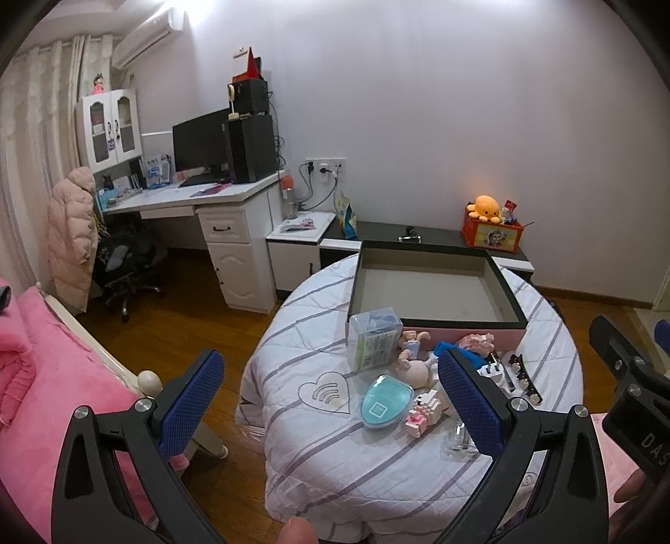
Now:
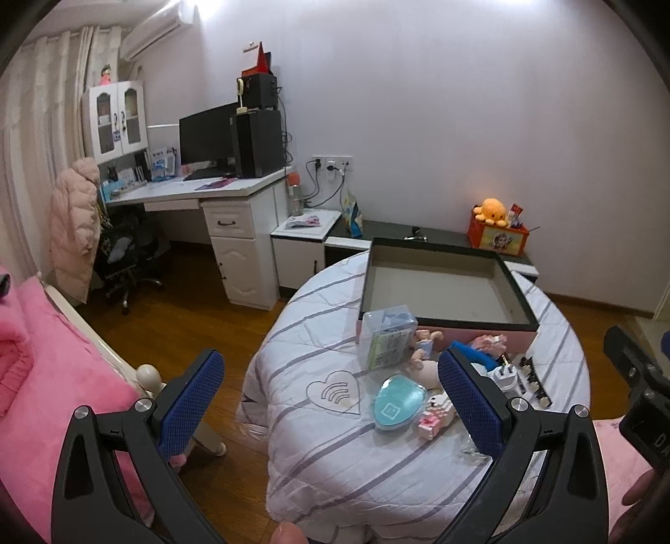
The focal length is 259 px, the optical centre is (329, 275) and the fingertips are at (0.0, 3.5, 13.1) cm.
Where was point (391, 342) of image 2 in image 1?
[378, 343]
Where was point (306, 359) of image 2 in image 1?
[298, 361]
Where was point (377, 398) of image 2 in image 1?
[365, 398]
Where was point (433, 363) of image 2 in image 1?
[420, 363]
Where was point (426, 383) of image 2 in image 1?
[413, 383]
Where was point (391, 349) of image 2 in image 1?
[378, 350]
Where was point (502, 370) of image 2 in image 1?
[488, 368]
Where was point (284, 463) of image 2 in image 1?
[280, 462]
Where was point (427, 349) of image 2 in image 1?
[414, 349]
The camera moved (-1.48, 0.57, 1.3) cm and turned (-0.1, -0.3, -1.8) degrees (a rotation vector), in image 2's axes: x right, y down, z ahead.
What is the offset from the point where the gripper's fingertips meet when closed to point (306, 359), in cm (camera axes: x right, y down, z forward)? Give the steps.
Same point in image 1: (298, 361)
Lens distortion: small
Without the rotation = (298, 361) rotated by (0.1, 0.3, 1.8) degrees = (297, 359)
Shift in x = 297 - 306 = -9 px, too small to triangulate
Depth ~ 33.8 cm
Right of the camera ~ -3.1 cm
Down from the camera ~ 11.4 cm
Offset = (right, down, depth) - fingertips = (-3.1, 11.4, 33.8) - (0.0, 3.5, 13.1) = (-3.1, 7.9, 20.7) cm
If I closed now, would that point be between the fingertips? no
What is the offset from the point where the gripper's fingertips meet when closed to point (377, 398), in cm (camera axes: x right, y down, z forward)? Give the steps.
Same point in image 1: (365, 398)
Lens distortion: too large to triangulate
Depth ~ 25.6 cm
Right of the camera ~ 5.2 cm
Down from the camera ~ 13.5 cm
Offset = (right, down, depth) - fingertips = (5.2, 13.5, 25.6) - (0.0, 3.5, 13.1) = (5.2, 10.0, 12.5) cm
If I closed now, would that point be between the fingertips? no
